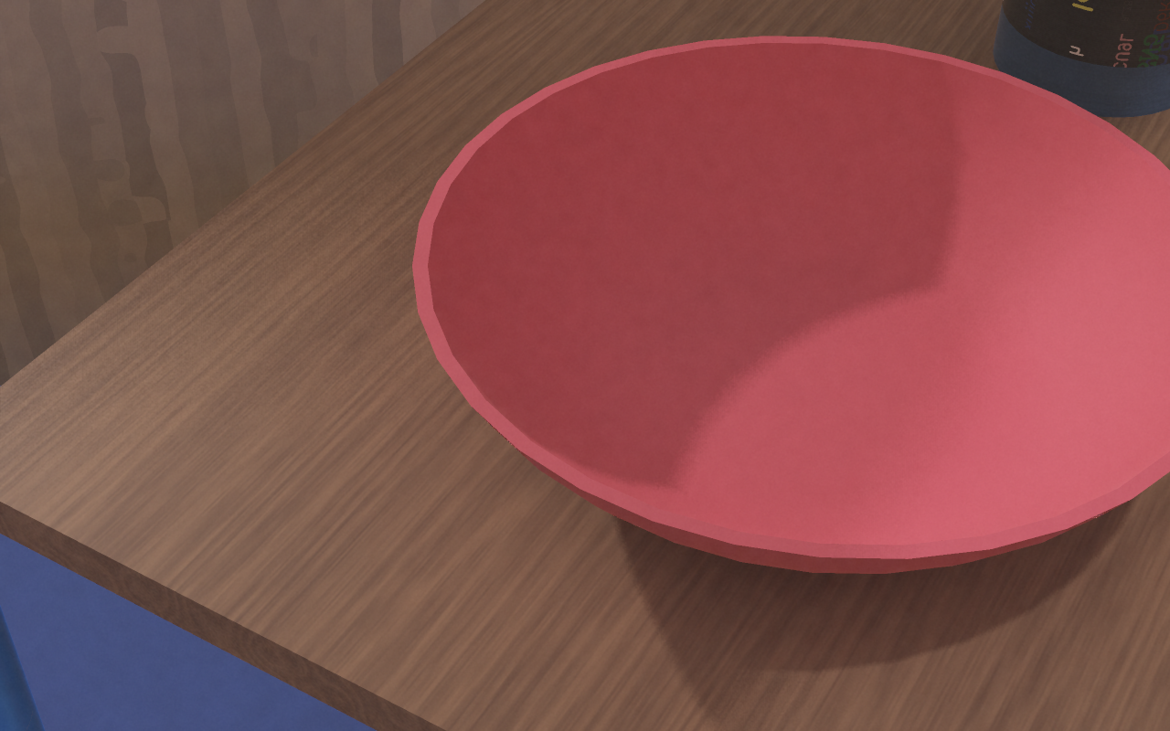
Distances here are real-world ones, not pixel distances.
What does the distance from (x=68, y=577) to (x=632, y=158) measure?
0.425m

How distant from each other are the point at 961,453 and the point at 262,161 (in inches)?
25.05

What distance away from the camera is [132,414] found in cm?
34.9

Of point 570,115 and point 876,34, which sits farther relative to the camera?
point 876,34

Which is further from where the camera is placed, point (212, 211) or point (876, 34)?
point (212, 211)

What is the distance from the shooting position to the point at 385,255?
1.275 ft

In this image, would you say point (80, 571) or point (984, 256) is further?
point (984, 256)

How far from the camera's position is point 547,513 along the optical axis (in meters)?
0.328

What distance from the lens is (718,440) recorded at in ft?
1.109

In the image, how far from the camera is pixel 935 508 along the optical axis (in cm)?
32.4

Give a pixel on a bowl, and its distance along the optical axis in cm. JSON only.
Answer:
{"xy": [812, 301], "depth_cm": 37.1}

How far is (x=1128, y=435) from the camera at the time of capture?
1.035 ft

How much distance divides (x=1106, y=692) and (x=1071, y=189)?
11.9 centimetres

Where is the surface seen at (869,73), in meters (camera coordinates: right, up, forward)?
(0.066, 0.067, 0.386)

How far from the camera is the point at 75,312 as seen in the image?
94.8 cm

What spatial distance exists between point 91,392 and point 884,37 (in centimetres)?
23.6

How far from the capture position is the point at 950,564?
0.918ft

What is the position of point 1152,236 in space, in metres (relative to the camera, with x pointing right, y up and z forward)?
(0.118, 0.027, 0.347)
